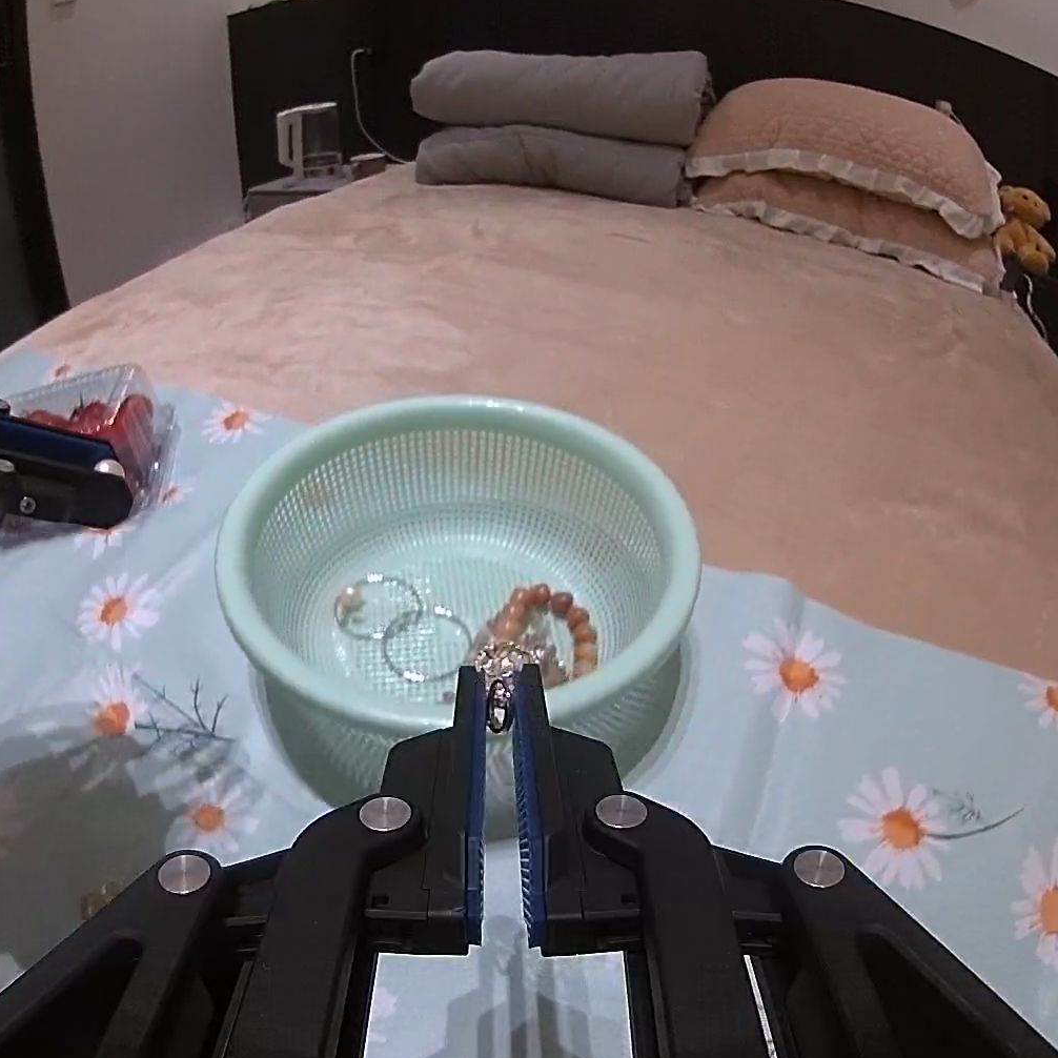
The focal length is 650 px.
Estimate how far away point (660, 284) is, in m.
0.737
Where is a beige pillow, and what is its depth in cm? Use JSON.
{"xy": [892, 146], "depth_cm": 90.1}
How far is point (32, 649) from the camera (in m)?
0.300
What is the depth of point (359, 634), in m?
0.321
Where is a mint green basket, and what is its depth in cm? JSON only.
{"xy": [465, 497], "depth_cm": 37.4}
